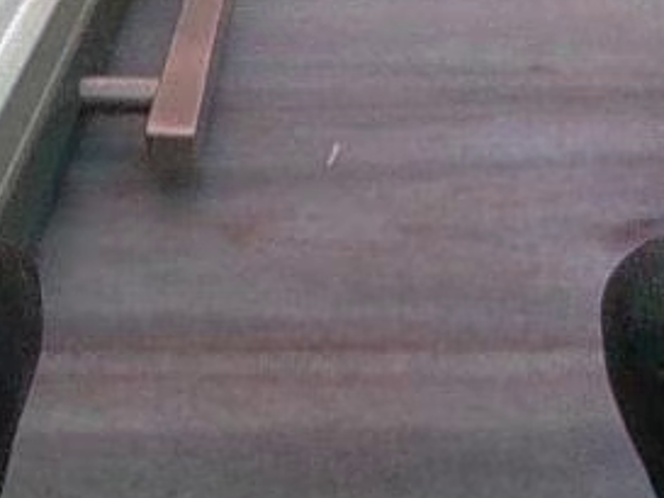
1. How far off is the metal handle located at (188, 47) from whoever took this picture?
Depth: 0.244 m.
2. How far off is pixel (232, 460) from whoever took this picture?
Depth: 0.164 m.
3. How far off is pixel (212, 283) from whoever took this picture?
Depth: 0.198 m.
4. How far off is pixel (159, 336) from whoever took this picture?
Depth: 0.185 m.
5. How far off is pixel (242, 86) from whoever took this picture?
Depth: 0.260 m.
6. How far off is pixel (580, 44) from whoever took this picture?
Depth: 0.290 m.
